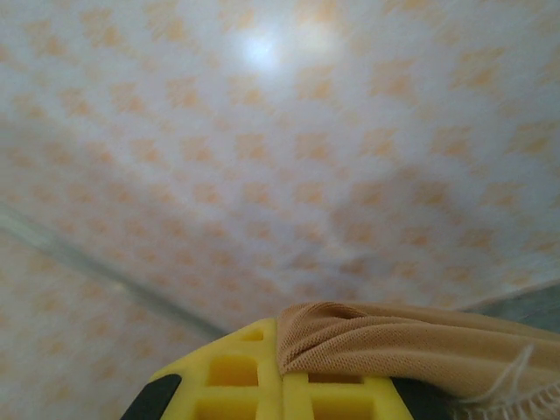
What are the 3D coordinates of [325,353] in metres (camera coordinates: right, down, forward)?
(0.009, 0.031, 0.071)

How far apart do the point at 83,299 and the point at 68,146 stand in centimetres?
39.7

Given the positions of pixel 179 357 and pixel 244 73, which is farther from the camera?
pixel 179 357

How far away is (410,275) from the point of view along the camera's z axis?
649 mm

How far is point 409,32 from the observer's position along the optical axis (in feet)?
1.22

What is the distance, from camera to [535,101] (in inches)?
15.54

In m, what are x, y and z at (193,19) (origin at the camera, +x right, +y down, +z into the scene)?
(-0.108, -0.226, 0.409)

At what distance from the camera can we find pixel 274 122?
48.5cm

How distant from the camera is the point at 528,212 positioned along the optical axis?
50.0cm

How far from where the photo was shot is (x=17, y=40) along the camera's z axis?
0.47 meters

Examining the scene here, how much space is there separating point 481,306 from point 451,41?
0.51m

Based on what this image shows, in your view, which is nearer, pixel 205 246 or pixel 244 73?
pixel 244 73

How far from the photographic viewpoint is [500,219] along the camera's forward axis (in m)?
0.52

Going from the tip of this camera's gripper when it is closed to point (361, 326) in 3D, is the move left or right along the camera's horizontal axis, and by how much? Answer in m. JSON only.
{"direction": "right", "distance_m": 0.017}

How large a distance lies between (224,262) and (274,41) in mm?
481

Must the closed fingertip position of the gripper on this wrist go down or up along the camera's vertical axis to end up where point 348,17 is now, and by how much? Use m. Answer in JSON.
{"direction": "up", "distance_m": 0.244}

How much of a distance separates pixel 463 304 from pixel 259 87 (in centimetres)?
56.9

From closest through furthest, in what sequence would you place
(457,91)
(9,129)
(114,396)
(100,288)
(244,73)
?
(457,91)
(244,73)
(9,129)
(114,396)
(100,288)

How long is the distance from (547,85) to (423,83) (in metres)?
0.13

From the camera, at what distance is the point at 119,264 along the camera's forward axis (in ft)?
2.76

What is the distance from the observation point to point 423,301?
27.35 inches

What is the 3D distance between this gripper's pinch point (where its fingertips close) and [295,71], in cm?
39.3

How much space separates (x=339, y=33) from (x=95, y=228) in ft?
2.14

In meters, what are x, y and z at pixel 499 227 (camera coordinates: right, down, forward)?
(0.336, 0.031, 0.529)

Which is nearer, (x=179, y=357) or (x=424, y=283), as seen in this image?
(x=424, y=283)

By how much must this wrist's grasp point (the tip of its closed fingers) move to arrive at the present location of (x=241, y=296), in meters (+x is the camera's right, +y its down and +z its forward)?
(-0.104, 0.181, 0.737)

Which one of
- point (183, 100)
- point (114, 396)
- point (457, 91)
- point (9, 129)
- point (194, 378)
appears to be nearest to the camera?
point (194, 378)
